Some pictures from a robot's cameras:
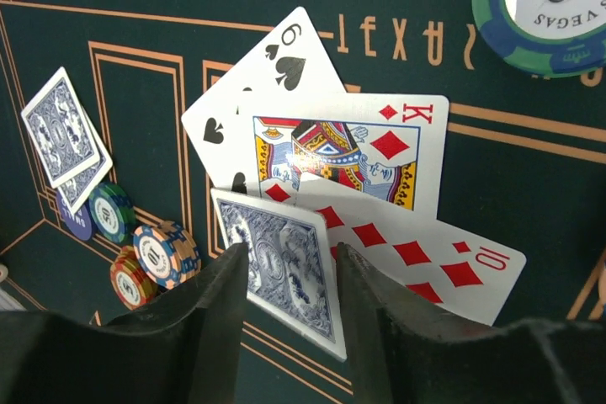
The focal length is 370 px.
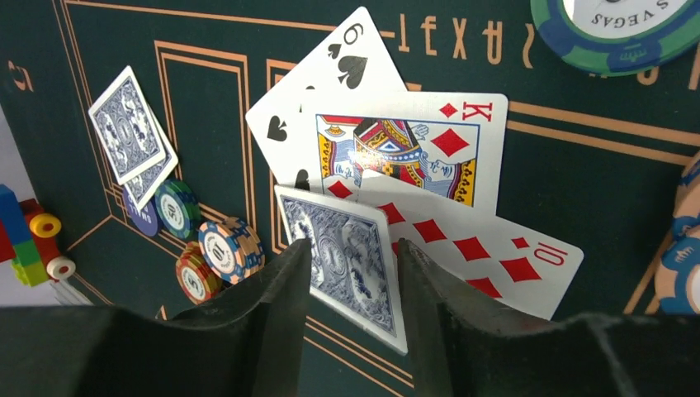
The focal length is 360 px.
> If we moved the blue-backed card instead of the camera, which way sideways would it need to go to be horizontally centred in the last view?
Right.
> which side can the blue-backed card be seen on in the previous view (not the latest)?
Left.
